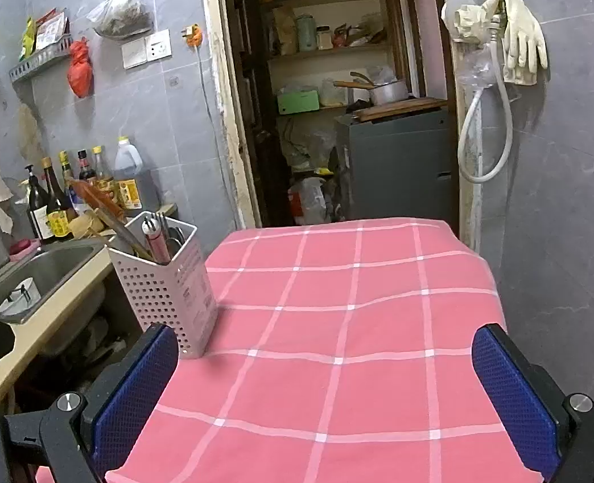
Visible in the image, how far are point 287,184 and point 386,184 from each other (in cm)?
73.2

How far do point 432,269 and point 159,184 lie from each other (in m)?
0.895

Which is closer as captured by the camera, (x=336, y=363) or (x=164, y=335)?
(x=164, y=335)

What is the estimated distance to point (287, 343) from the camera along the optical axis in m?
0.420

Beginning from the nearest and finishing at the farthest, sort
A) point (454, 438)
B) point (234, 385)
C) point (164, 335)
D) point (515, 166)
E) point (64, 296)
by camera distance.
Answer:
point (164, 335) → point (454, 438) → point (234, 385) → point (64, 296) → point (515, 166)

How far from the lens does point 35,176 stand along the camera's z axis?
2.957 ft

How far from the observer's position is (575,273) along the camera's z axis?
62.3cm

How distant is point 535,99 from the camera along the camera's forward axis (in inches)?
26.90

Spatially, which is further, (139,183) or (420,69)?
(420,69)

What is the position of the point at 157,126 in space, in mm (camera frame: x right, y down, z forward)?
(-438, -352, 989)

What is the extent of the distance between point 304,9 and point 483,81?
1699 mm

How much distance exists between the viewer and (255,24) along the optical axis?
1609 mm

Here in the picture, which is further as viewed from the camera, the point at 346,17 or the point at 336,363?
the point at 346,17

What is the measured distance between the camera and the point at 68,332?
27.86 inches

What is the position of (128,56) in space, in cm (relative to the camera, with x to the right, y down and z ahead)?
(-53.6, -56.6, 89.0)

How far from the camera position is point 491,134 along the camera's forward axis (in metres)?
0.891

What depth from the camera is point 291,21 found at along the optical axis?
6.379 feet

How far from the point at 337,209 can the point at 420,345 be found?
1718mm

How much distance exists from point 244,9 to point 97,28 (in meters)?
0.981

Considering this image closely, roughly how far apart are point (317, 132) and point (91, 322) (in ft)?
5.657

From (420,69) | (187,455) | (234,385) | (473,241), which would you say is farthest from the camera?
(420,69)

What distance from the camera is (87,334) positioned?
94.2 centimetres

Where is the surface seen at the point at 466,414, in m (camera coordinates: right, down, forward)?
(0.152, 0.161, 0.266)
